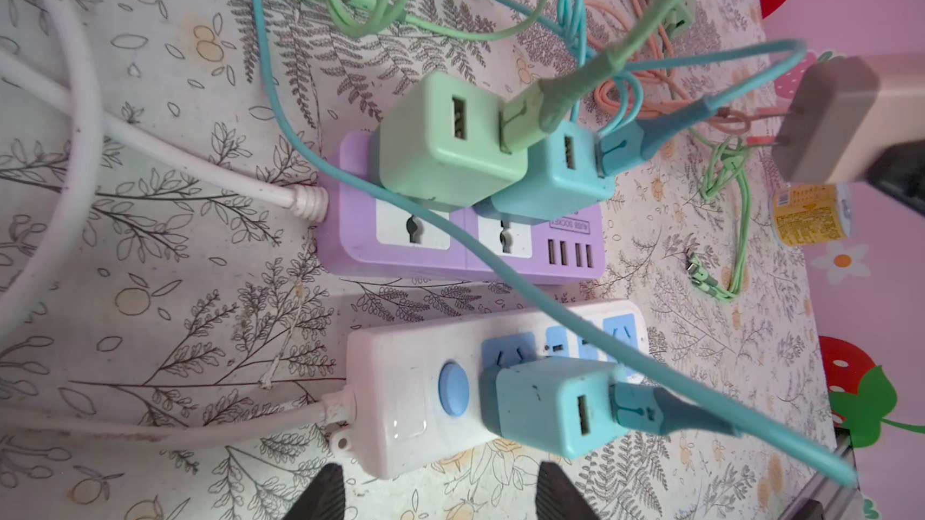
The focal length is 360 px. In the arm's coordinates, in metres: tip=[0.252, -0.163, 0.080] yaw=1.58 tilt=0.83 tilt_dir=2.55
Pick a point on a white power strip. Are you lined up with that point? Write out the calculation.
White power strip: at (401, 433)
Spot straight below the gripper: (371, 446)
Error right in the picture: about 0.011 m
Error up in the picture: about 0.004 m
Picture right, in the arm's axes = (cos(yaw), sin(yaw)) = (cos(1.58), sin(1.58)) = (-0.009, 1.000)
Picture up, in the arm's axes = (-sin(yaw), cos(yaw)) = (-1.000, -0.009)
Move = error right * picture right + error up * picture up = 0.011 * (-0.009, 1.000) + 0.004 * (-1.000, -0.009) = (-0.004, 0.011) m
New position = tip + move = (0.252, -0.163) + (-0.004, 0.011) = (0.248, -0.152) m
Length of the move = sqrt((-0.004)^2 + 0.011^2) = 0.012 m
Lined up (within 0.02 m)? 0.012 < 0.02, so yes
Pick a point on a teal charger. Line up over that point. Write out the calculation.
Teal charger: at (564, 185)
Spot straight below the gripper: (371, 446)
Error right in the picture: about 0.051 m
Error up in the picture: about 0.088 m
Picture right, in the arm's axes = (cos(yaw), sin(yaw)) = (cos(1.58), sin(1.58)) = (-0.009, 1.000)
Picture up, in the arm's axes = (-sin(yaw), cos(yaw)) = (-1.000, -0.009)
Move = error right * picture right + error up * picture up = 0.051 * (-0.009, 1.000) + 0.088 * (-1.000, -0.009) = (-0.088, 0.050) m
New position = tip + move = (0.252, -0.163) + (-0.088, 0.050) = (0.164, -0.113) m
Length of the move = sqrt((-0.088)^2 + 0.050^2) = 0.101 m
Already lined up (within 0.02 m)? 0.101 >= 0.02, so no
